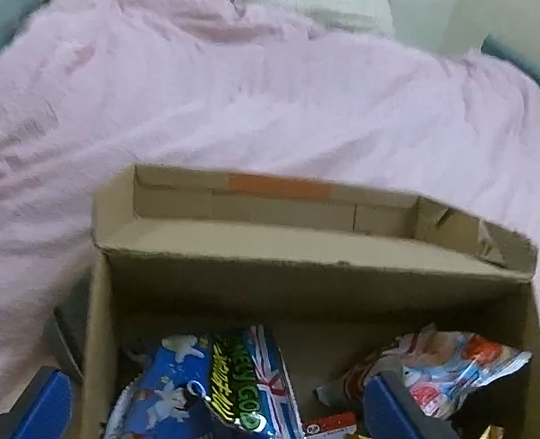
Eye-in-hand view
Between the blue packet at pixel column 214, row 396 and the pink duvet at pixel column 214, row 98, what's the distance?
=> 56.2 centimeters.
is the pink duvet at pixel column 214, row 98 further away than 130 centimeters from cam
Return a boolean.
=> False
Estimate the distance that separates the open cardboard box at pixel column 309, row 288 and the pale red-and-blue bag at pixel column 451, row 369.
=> 10.4 centimeters.
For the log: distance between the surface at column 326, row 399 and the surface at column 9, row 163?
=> 36.1 centimeters.
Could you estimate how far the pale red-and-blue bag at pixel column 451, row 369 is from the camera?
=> 22.9 centimeters.
